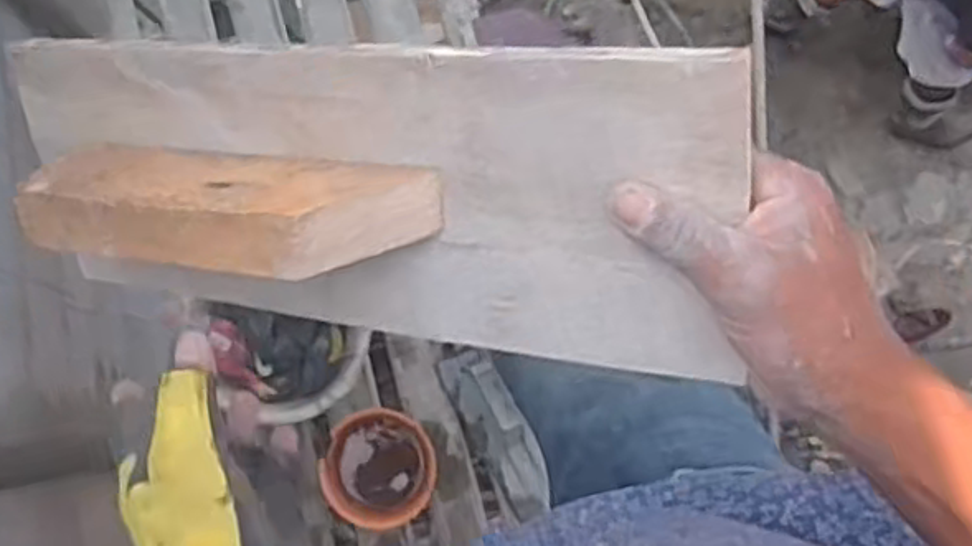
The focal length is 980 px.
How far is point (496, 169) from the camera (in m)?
0.427
